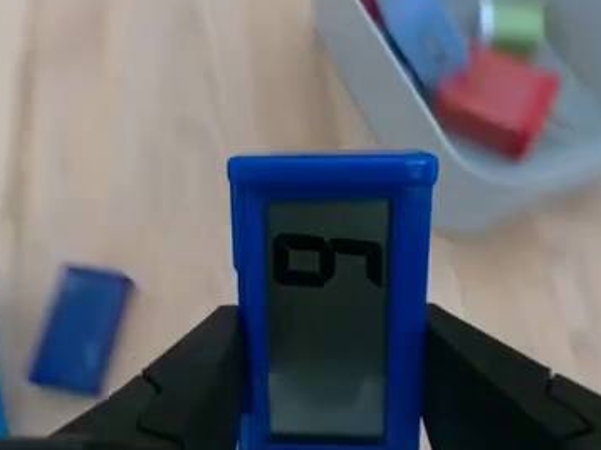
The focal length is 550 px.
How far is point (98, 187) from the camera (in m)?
0.315
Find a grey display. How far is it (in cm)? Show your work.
Position in the image: (328, 237)
Opposite edges: (327, 202), (327, 439)
Span in pixels = 439 - 202 = 237 px
Real span ≈ 4.3 cm
Depth = focal length · real span / span in pixels = 550 · 4.3 / 237 = 10.0 cm
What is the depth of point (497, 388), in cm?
7.0
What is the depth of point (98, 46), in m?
0.356
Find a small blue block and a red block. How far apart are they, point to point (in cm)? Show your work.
Small blue block: pixel (93, 289), depth ≈ 27.3 cm
Red block: pixel (496, 99), depth ≈ 28.5 cm
Offset in the image plane ≈ 23.0 cm
Depth offset = 28.5 - 27.3 = 1.2 cm
Straight-line distance = √(offset in the image plane² + depth offset²) = √(23.0² + 1.2²) = 23.0 cm
